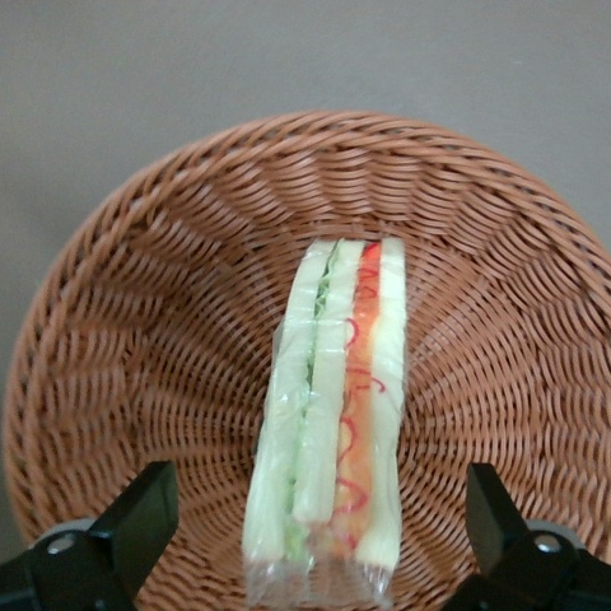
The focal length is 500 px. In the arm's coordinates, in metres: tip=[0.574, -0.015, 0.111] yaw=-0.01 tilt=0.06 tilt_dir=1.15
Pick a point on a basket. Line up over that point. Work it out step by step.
Basket: at (143, 331)
Where the gripper would land: (325, 470)
Error right in the picture ≈ -0.094 m
Error up in the picture ≈ 0.034 m
Picture right, in the arm's axes = (cos(yaw), sin(yaw)) = (cos(-0.01), sin(-0.01)) = (1.000, -0.010)
Picture up, in the arm's axes = (-sin(yaw), cos(yaw)) = (0.010, 1.000)
Move = error right × picture right + error up × picture up = -0.094 × (1.000, -0.010) + 0.034 × (0.010, 1.000) = (-0.094, 0.035) m
New position = tip + move = (0.574, -0.015) + (-0.094, 0.035) = (0.480, 0.020) m
Distance to move = √((-0.094)² + 0.035²) = 0.100 m
Lined up already (within 0.02 m)? 0.100 ≥ 0.02, so no
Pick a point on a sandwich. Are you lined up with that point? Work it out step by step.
Sandwich: at (334, 407)
Where the gripper would land: (325, 470)
Error right in the picture ≈ 0.003 m
Error up in the picture ≈ 0.016 m
Picture right, in the arm's axes = (cos(yaw), sin(yaw)) = (cos(-0.01), sin(-0.01)) = (1.000, -0.010)
Picture up, in the arm's axes = (-sin(yaw), cos(yaw)) = (0.010, 1.000)
Move = error right × picture right + error up × picture up = 0.003 × (1.000, -0.010) + 0.016 × (0.010, 1.000) = (0.003, 0.016) m
New position = tip + move = (0.574, -0.015) + (0.003, 0.016) = (0.577, 0.001) m
Distance to move = √(0.003² + 0.016²) = 0.016 m
Lined up (within 0.02 m)? 0.016 < 0.02, so yes
